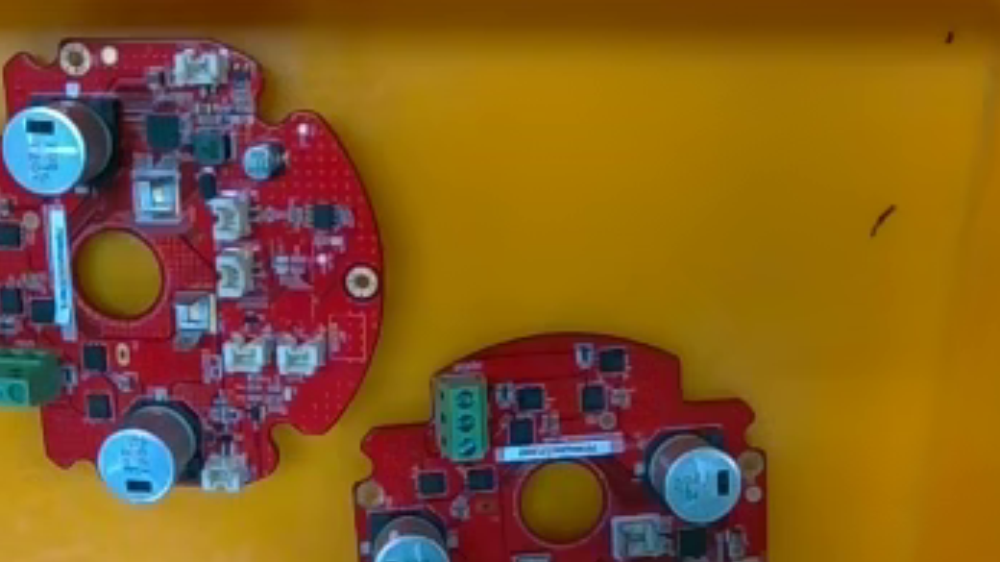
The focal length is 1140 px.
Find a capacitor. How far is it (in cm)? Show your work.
Location: (47, 151)
Edges: (4, 148), (110, 148)
Span in pixels = 110 − 4 = 106 px
Real span ≈ 1.9 cm
Depth = focal length × real span / span in pixels = 1140 × 1.9 / 106 = 20.4 cm
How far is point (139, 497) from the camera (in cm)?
22.7
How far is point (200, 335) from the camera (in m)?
0.232
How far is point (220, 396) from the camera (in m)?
0.236
